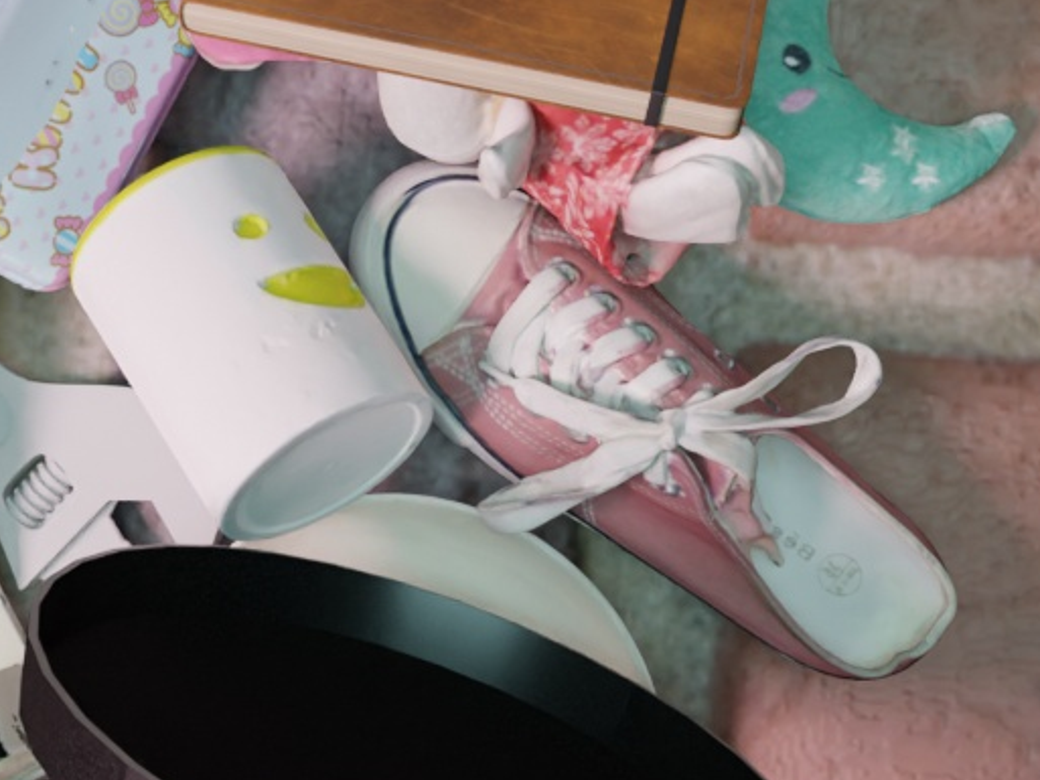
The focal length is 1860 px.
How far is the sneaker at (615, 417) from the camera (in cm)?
60.9
